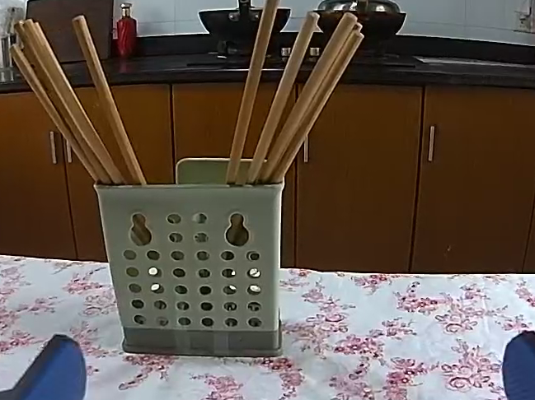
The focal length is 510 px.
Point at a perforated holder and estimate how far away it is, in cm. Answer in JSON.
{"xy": [194, 248], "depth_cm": 35.2}
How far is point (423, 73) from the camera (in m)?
1.440
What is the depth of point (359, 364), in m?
0.378
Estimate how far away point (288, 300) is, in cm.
46.8
